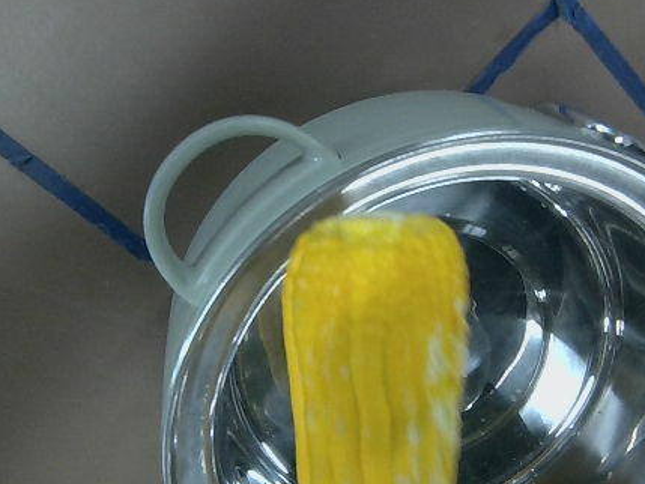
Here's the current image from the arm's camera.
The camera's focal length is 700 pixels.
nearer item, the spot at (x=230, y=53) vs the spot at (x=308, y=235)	spot at (x=308, y=235)
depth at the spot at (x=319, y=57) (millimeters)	345
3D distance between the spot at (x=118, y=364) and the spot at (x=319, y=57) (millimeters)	191
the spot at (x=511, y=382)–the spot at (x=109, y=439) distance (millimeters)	222
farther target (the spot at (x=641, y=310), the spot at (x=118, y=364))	spot at (x=118, y=364)
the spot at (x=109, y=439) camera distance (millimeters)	386
